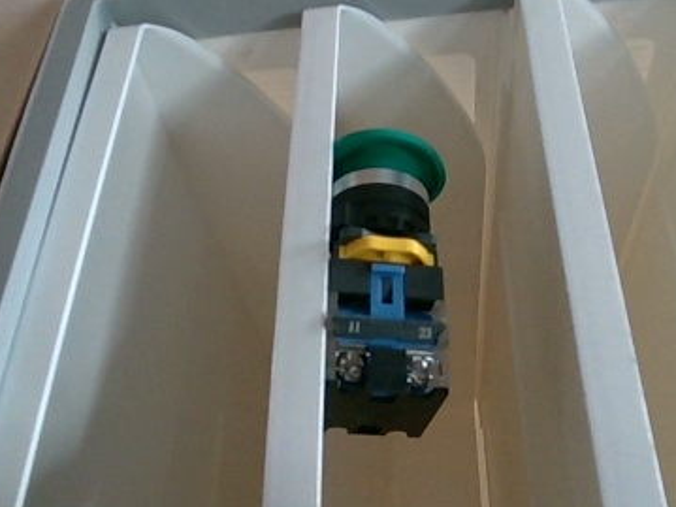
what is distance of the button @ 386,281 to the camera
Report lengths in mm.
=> Depth: 179 mm.
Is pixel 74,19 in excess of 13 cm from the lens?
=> yes
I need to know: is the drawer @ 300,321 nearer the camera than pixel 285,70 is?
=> yes
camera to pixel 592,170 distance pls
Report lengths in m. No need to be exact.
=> Depth: 0.19 m.
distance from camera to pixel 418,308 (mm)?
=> Depth: 182 mm.
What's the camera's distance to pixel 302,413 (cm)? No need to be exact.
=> 15 cm, roughly.
